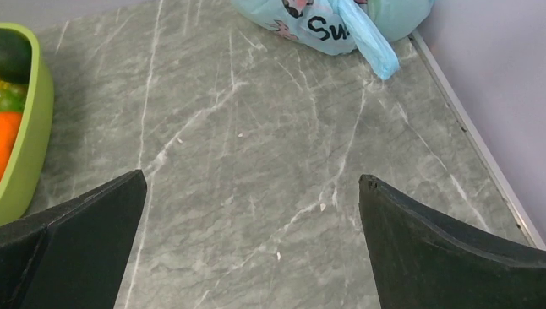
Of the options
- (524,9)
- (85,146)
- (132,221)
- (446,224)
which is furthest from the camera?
(85,146)

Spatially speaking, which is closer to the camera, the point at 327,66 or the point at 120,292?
the point at 120,292

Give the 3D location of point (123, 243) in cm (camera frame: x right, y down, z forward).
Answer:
(-5.3, 3.2, 13.0)

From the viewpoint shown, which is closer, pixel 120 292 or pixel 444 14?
pixel 120 292

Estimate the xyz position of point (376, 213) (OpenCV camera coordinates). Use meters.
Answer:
(0.035, 0.020, 0.127)

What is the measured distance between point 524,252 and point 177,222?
0.386 m

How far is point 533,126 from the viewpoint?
1.351ft

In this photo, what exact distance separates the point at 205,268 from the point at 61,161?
232 mm

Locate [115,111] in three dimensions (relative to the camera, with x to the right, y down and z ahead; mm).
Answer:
(-211, -57, 481)

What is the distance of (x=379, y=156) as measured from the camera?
44.7 cm

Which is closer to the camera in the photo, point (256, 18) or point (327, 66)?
point (256, 18)

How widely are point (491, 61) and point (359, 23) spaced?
17.8cm

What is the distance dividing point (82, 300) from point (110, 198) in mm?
31

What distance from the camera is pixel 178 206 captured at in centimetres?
42.9

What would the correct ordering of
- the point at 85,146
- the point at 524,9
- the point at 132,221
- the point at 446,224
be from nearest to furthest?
the point at 446,224 → the point at 132,221 → the point at 524,9 → the point at 85,146

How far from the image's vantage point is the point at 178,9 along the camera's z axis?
0.548 metres

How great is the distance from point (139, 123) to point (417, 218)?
1.425 ft

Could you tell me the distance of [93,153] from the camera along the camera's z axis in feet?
1.502

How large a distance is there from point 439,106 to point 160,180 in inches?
14.31

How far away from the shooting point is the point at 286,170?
0.443 metres

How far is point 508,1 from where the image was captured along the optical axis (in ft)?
1.292

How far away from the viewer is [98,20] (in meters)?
0.545

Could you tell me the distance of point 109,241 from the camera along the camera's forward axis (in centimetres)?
11.8
